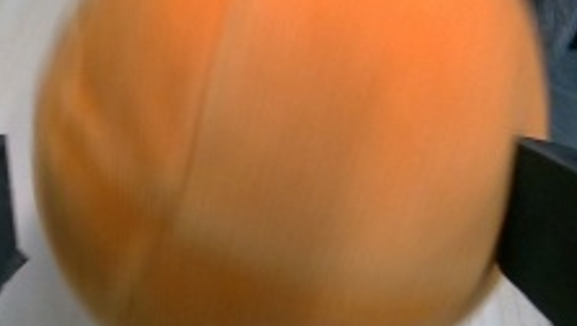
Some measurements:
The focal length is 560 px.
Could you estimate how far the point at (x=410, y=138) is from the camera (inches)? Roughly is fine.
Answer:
3 inches
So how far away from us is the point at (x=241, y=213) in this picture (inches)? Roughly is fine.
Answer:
3 inches
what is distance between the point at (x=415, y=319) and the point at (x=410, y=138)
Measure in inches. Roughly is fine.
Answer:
1 inch
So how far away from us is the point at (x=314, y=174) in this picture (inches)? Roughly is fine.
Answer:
3 inches
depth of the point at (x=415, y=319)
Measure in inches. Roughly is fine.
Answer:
3 inches
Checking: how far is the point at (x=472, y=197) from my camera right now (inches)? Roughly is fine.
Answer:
4 inches
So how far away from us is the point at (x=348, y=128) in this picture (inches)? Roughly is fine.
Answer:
3 inches
